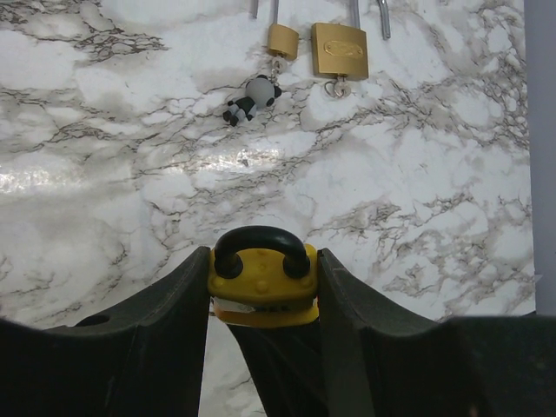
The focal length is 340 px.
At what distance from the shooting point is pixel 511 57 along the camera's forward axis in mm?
516

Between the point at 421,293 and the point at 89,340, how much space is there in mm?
452

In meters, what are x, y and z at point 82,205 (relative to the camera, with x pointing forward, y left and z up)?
(0.263, 0.155, 0.006)

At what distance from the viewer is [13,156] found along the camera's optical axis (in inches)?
9.57

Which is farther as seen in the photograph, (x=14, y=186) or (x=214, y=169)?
(x=214, y=169)

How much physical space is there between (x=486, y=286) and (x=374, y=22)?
0.402 m

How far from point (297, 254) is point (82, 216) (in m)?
0.214

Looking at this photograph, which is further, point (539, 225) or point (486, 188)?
point (539, 225)

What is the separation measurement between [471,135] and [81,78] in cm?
47.6

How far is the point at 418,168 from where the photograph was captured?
16.92 inches

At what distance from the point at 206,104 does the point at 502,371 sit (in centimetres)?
30.9

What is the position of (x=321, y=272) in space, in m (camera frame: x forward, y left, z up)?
(0.123, -0.015, -0.021)

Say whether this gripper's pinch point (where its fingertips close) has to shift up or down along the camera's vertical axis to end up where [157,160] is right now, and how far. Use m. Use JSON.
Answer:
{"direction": "up", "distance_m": 0.063}

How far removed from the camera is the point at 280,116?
339 mm

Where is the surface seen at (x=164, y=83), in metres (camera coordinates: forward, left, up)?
(0.289, 0.099, 0.110)

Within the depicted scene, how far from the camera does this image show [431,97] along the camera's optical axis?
0.438 metres

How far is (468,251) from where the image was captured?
481 mm

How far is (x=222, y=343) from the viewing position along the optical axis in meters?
0.319

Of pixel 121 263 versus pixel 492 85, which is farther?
pixel 492 85

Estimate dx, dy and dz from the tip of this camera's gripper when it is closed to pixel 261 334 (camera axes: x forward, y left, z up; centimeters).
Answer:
(1.7, 0.3, -4.1)

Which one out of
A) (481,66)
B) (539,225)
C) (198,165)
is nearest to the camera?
(198,165)

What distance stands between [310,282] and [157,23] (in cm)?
26.7

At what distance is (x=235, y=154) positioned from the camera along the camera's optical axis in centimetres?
32.0

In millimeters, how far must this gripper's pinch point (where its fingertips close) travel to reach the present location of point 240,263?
17

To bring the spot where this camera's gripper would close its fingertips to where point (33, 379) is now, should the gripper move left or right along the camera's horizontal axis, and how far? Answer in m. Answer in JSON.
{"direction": "left", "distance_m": 0.025}

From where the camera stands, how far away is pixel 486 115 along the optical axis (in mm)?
492

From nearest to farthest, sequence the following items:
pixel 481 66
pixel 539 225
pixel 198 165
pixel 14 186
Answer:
pixel 14 186 < pixel 198 165 < pixel 481 66 < pixel 539 225
